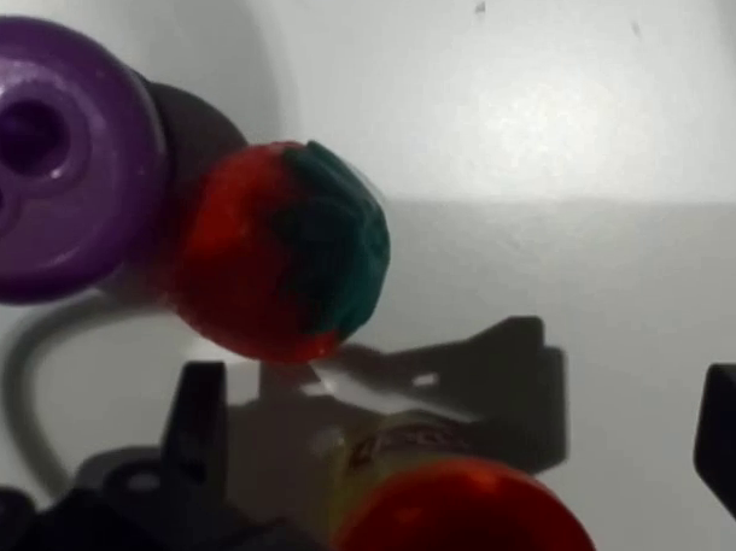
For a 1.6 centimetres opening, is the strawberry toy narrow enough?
Nope.
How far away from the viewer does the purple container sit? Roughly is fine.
~13 centimetres.
